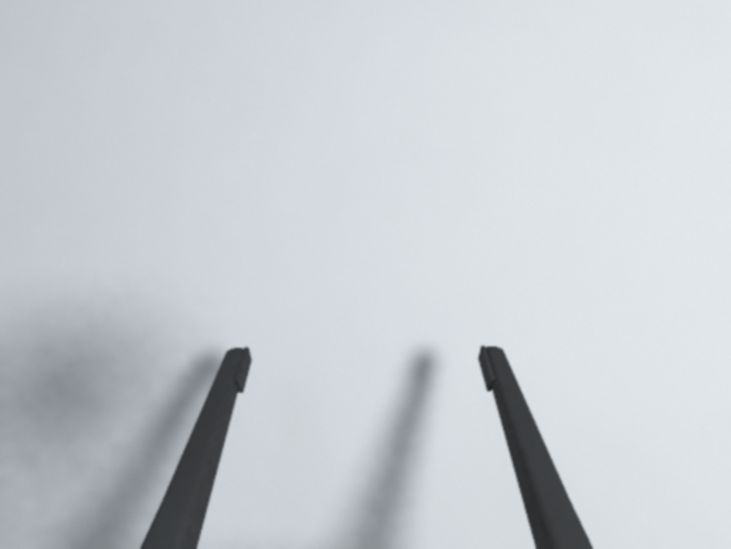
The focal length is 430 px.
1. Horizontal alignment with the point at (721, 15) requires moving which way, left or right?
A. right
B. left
A. right
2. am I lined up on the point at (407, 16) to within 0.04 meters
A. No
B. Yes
A. No
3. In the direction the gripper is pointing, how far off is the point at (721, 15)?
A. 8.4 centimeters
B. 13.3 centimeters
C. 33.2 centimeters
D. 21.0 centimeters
B. 13.3 centimeters
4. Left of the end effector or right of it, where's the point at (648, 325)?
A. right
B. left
A. right
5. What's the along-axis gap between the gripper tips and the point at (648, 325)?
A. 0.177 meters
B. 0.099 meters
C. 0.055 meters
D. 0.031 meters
D. 0.031 meters
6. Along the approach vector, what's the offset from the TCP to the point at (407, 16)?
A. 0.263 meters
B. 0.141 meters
B. 0.141 meters
